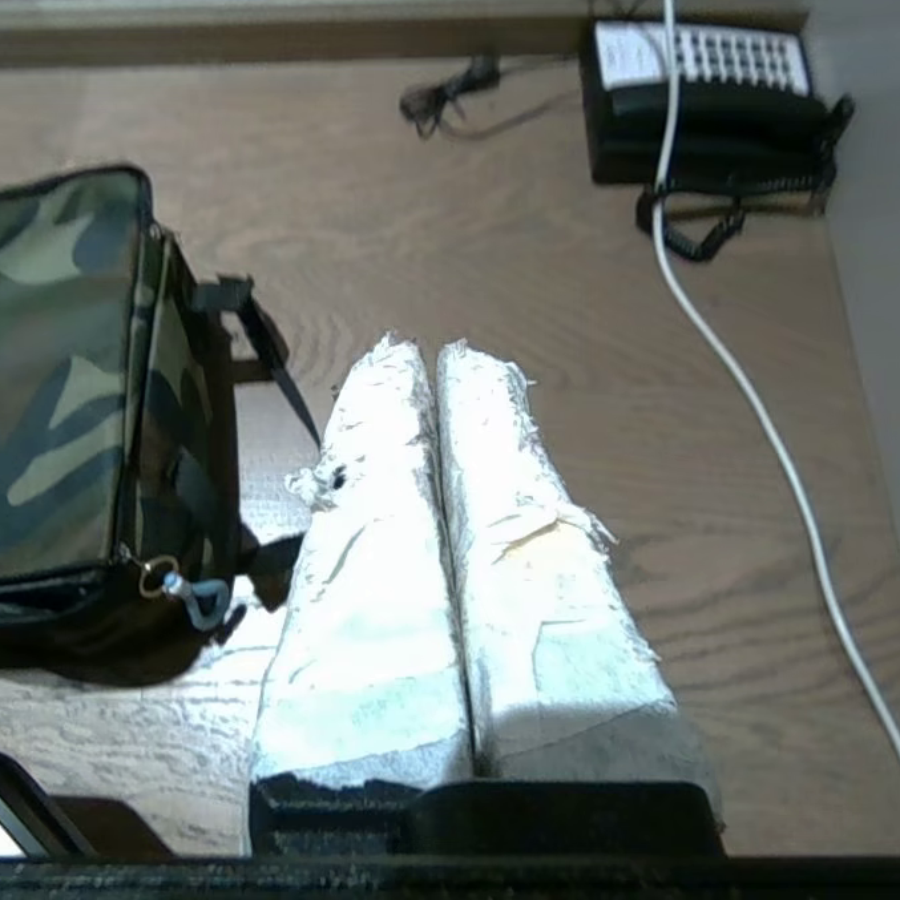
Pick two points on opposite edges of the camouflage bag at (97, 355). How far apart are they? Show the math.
True size ≈ 39.0 cm
Edges: (22, 667), (142, 173)
Apparent size = √((142 - 22)² + (667 - 173)²) = 508 px
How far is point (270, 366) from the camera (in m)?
0.748
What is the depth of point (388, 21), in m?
0.822
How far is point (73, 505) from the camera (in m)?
0.526
